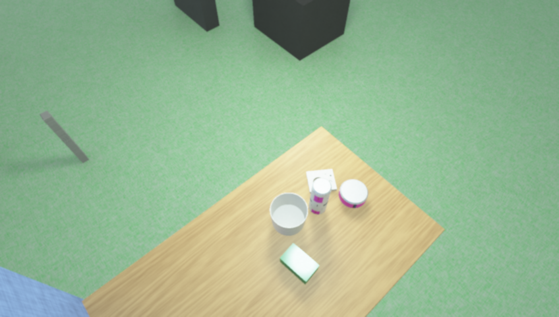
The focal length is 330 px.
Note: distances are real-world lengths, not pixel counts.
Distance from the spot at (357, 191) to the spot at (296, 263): 28 cm
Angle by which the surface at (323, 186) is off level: 0°
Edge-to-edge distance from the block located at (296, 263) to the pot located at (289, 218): 3 cm
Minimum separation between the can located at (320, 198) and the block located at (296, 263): 12 cm
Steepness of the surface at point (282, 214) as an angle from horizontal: 0°
